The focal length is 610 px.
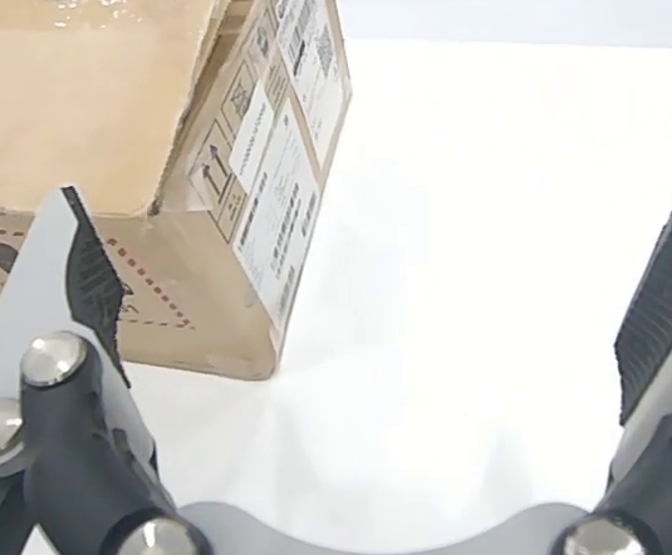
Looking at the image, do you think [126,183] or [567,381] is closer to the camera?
[126,183]

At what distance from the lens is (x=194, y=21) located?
9.81 inches

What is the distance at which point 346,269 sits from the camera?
392 millimetres

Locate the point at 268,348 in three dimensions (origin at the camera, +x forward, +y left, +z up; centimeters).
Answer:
(35.1, 3.7, -4.1)

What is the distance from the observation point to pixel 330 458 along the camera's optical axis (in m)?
0.346

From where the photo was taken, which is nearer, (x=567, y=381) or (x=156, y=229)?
(x=156, y=229)

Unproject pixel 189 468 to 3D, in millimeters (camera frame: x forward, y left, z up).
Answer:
(359, 76, -100)

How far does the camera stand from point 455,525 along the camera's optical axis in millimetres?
319

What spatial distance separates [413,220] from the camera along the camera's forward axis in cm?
39.9

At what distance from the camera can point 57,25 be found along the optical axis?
0.898 feet

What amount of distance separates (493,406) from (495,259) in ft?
0.278

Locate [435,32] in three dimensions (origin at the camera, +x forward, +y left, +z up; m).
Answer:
(1.360, -0.222, 0.546)

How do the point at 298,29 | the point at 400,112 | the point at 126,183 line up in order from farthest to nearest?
the point at 400,112
the point at 298,29
the point at 126,183

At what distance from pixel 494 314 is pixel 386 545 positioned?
125 millimetres

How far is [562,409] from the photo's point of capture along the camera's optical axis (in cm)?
33.1

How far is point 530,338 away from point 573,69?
21.5cm

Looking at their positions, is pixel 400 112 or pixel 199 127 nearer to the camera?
pixel 199 127

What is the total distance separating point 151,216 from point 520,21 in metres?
1.317

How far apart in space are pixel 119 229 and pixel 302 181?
0.145 metres

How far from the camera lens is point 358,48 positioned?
18.85 inches

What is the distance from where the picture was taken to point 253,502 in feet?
1.131

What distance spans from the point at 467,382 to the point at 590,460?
7.1 cm

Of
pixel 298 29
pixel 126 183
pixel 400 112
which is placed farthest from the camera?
pixel 400 112
